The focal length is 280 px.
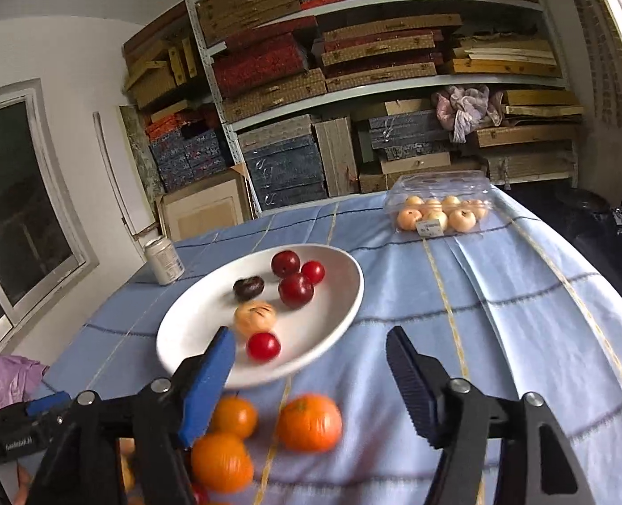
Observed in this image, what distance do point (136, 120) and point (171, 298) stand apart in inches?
61.85

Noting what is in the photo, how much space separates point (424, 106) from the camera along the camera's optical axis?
1.162 meters

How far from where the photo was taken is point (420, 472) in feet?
0.411

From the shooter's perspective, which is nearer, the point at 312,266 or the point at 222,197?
the point at 312,266

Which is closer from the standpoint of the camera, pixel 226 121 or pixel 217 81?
pixel 217 81

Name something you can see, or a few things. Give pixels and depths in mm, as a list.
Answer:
- oranges (310,422): 156 mm
- white plate (189,326): 326 mm

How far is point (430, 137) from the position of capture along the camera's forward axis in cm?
112.7

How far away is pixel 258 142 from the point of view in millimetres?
1326

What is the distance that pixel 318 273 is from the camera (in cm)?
33.9

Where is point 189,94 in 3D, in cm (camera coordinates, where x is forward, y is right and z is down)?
(145.2, -79.0, -103.8)

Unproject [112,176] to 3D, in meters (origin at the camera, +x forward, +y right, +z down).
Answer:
(1.229, -1.131, -0.449)

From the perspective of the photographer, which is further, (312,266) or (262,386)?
(312,266)

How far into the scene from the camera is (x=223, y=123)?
128.0 cm

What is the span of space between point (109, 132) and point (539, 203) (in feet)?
7.822

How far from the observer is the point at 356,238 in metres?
0.453

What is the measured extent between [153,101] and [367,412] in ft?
6.123

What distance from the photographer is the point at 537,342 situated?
0.173 m

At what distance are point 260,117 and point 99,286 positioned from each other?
3.953 feet
